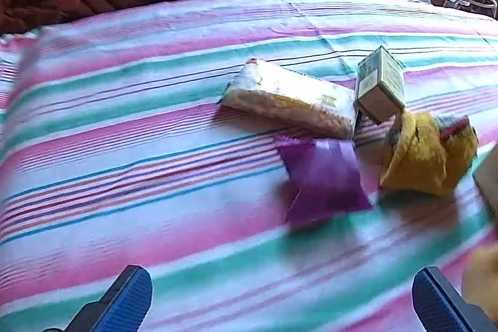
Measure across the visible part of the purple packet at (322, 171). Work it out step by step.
Real size ≈ 4.8 cm
Edge pixels: (318, 138), (329, 217)
Size in pixels = sqrt((329 - 318)^2 + (217 - 138)^2) = 80 px
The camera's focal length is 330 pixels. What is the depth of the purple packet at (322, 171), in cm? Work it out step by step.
Distance = focal length * real size / size in pixels = 330 * 4.8 / 80 = 19.8 cm
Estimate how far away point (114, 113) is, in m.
0.221
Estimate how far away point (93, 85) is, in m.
0.232
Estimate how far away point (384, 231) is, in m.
0.206
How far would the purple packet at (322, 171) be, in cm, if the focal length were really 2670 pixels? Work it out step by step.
Distance = focal length * real size / size in pixels = 2670 * 4.8 / 80 = 160.2 cm
